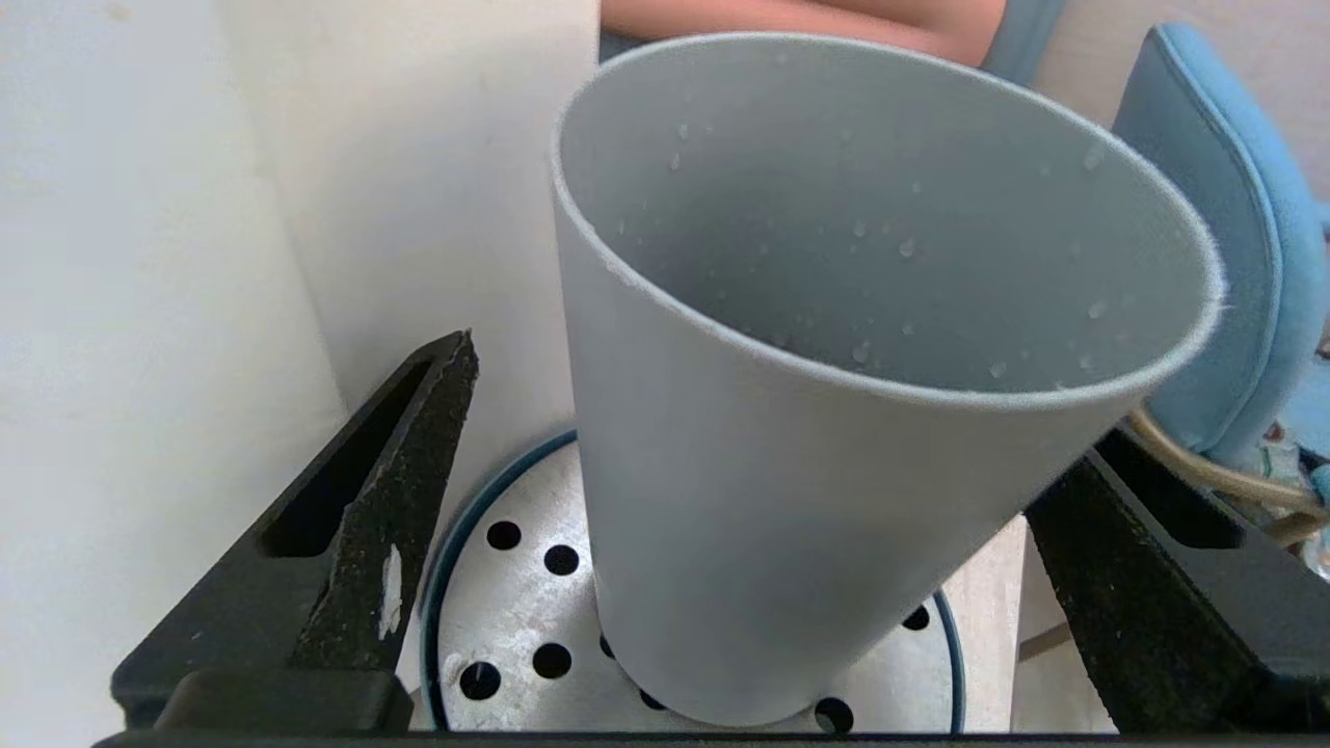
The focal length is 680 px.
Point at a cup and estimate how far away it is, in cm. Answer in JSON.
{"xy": [894, 276], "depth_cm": 11.6}
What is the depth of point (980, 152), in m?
0.098
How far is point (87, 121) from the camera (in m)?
0.062
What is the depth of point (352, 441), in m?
0.097
